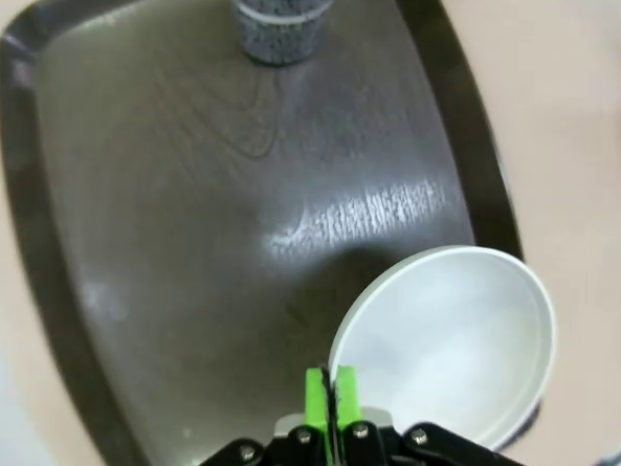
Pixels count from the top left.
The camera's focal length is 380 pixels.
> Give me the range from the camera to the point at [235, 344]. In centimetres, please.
21.1
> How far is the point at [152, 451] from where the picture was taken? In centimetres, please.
20.7
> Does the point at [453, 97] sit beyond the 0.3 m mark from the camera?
No.
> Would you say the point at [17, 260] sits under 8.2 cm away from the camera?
No.
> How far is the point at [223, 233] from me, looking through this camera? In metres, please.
0.207
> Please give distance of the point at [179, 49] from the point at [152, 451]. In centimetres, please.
25.4
